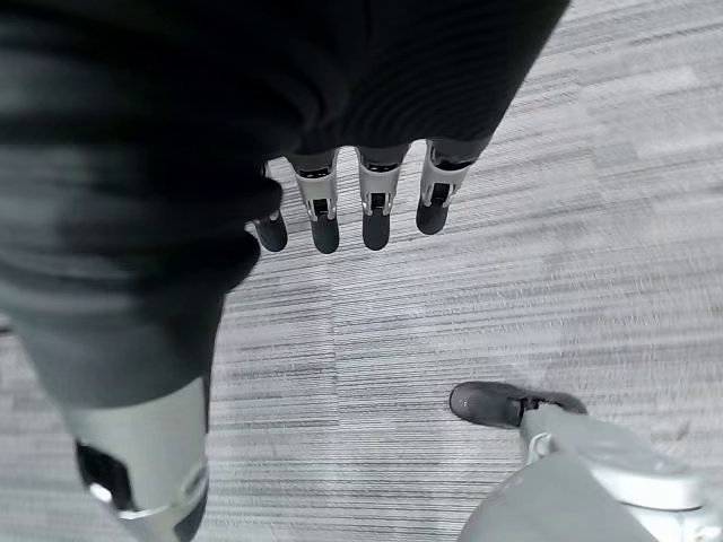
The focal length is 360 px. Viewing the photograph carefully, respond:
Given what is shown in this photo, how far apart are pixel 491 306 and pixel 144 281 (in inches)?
22.80

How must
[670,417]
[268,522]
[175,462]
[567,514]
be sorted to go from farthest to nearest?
[268,522] > [670,417] > [567,514] > [175,462]

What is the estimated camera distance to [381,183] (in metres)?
0.137

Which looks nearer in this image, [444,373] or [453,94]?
[453,94]

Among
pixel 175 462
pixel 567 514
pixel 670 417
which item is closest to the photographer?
pixel 175 462

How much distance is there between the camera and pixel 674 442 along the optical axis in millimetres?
487

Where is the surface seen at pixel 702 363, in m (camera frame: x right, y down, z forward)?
(0.498, 0.104, 0.493)

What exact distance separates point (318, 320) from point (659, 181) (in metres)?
0.574

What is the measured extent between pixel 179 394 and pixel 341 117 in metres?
0.062

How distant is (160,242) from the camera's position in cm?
4.9

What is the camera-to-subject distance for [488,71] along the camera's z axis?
0.209 ft

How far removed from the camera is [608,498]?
21.4 centimetres

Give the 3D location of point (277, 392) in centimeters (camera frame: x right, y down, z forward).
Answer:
(-11.9, 18.4, 63.0)

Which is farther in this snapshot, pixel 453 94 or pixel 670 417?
pixel 670 417

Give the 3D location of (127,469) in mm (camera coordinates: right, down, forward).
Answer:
(-40, 33, 66)

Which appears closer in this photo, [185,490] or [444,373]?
[185,490]

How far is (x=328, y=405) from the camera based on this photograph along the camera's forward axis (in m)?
0.605

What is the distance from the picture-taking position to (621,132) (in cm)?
56.2

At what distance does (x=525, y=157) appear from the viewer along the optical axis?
590mm

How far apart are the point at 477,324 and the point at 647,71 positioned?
1.615 feet

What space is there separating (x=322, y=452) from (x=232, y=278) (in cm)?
60.3

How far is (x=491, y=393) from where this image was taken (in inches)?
20.72

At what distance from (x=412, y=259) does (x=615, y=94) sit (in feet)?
1.363
